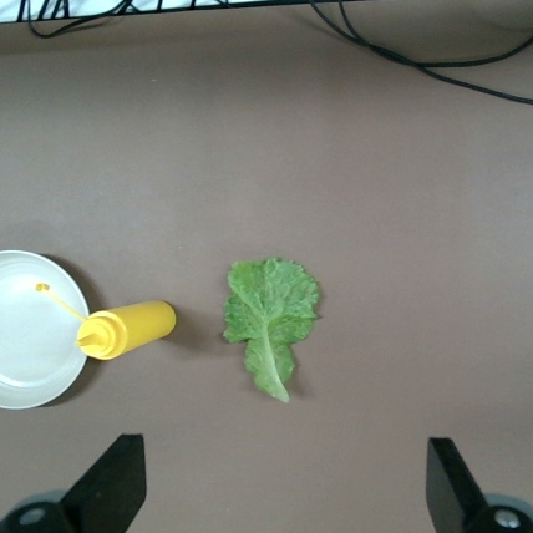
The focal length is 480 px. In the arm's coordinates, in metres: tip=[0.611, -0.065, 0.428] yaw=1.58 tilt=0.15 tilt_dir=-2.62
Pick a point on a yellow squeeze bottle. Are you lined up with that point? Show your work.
Yellow squeeze bottle: pixel (127, 329)
Going straight down, the gripper lands at: (337, 327)
Error right in the image ≈ -0.202 m
Error up in the image ≈ 0.013 m
Image right, in the arm's axes = (cos(yaw), sin(yaw)) = (cos(1.58), sin(1.58)) = (-0.009, 1.000)
Image up, in the arm's axes = (-sin(yaw), cos(yaw)) = (-1.000, -0.009)
Move = error right × image right + error up × image up = -0.202 × (-0.009, 1.000) + 0.013 × (-1.000, -0.009) = (-0.011, -0.202) m
Target = tip + move = (0.611, -0.065) + (-0.011, -0.202) = (0.600, -0.267) m
Length of the move = √((-0.011)² + (-0.202)²) = 0.202 m
Lined up (within 0.02 m)? 0.202 ≥ 0.02, so no
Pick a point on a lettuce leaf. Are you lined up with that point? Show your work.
Lettuce leaf: pixel (272, 319)
Going straight down, the gripper lands at: (337, 327)
Error right in the image ≈ -0.076 m
Error up in the image ≈ 0.013 m
Image right, in the arm's axes = (cos(yaw), sin(yaw)) = (cos(1.58), sin(1.58)) = (-0.009, 1.000)
Image up, in the arm's axes = (-sin(yaw), cos(yaw)) = (-1.000, -0.009)
Move = error right × image right + error up × image up = -0.076 × (-0.009, 1.000) + 0.013 × (-1.000, -0.009) = (-0.012, -0.076) m
Target = tip + move = (0.611, -0.065) + (-0.012, -0.076) = (0.599, -0.141) m
Length of the move = √((-0.012)² + (-0.076)²) = 0.077 m
Lined up (within 0.02 m)? 0.077 ≥ 0.02, so no
